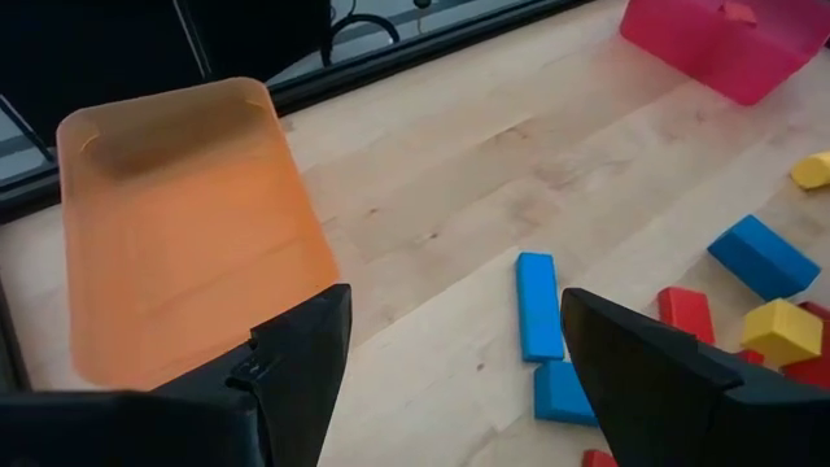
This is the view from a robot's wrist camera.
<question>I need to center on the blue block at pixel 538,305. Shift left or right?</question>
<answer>Measured against the claw, the blue block at pixel 538,305 lies right.</answer>
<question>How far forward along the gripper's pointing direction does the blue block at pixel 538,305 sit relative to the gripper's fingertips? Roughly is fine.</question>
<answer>In the pointing direction, the distance still to close between the jaws and the blue block at pixel 538,305 is 16 cm.</answer>
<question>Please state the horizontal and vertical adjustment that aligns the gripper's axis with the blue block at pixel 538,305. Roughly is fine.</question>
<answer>The sideways and vertical offset from the gripper's axis to the blue block at pixel 538,305 is 7 cm right and 9 cm down.</answer>
